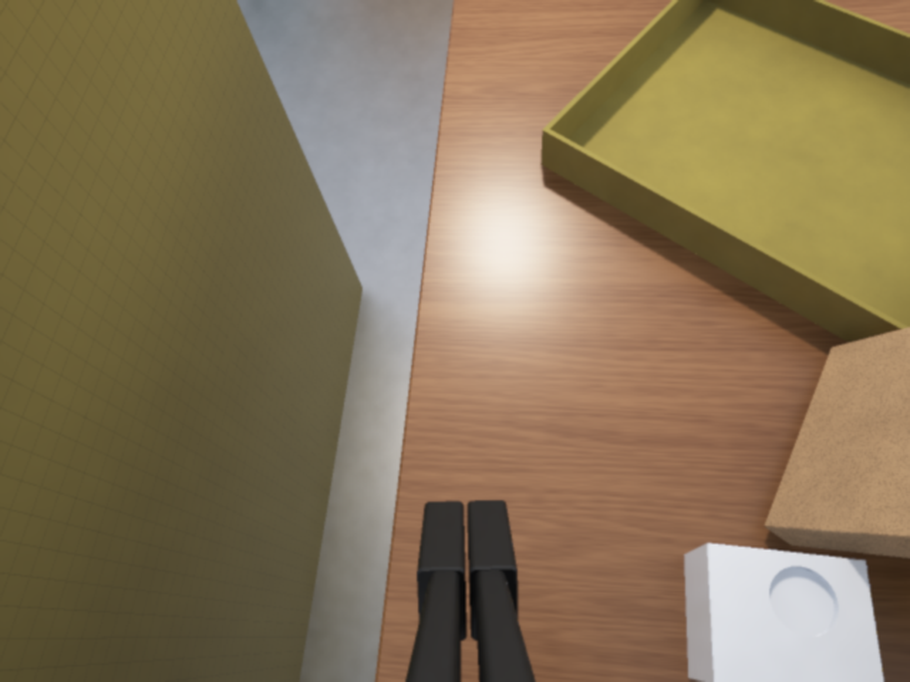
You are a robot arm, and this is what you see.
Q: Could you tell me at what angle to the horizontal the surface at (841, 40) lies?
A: 90°
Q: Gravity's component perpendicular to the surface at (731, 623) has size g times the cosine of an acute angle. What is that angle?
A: 0°
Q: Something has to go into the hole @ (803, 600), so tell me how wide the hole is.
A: 3.1 centimetres
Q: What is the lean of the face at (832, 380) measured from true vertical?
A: 24°
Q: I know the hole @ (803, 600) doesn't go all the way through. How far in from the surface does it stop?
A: 0.5 centimetres
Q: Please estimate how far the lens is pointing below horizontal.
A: 64°
